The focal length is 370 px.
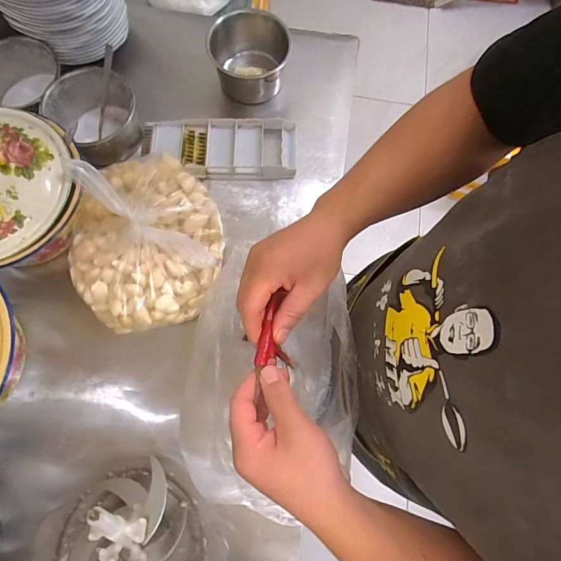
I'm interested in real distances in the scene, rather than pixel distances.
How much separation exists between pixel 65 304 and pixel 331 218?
522 mm

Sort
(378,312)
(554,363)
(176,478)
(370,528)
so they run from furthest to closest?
(176,478)
(378,312)
(370,528)
(554,363)

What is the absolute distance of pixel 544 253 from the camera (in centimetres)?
20.0

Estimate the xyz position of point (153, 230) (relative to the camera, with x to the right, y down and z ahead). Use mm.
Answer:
(-173, -71, 502)

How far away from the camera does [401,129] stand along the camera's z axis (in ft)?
1.145

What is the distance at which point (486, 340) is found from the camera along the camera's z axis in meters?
0.235

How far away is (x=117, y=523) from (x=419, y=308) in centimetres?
37.7

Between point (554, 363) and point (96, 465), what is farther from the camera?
point (96, 465)

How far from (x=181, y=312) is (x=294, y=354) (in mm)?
166

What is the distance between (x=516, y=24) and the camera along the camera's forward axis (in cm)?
178.1

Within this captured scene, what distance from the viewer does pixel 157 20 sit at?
2.328 ft

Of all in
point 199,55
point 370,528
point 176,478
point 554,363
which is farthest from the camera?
point 199,55

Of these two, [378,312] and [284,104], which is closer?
[378,312]

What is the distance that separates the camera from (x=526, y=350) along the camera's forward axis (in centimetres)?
20.9

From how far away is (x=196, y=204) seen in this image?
544 mm

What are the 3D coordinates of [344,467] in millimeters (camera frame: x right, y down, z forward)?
(66, 190, 401)

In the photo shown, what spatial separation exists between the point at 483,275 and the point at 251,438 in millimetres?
211

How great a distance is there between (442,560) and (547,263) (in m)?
0.232

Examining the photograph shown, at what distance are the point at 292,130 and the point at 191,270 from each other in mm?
294

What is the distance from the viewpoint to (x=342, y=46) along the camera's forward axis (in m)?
0.660

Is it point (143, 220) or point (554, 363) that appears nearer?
point (554, 363)

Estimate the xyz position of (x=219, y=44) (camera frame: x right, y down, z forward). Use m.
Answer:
(-0.107, -0.416, 0.618)

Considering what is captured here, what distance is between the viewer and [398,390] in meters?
0.319
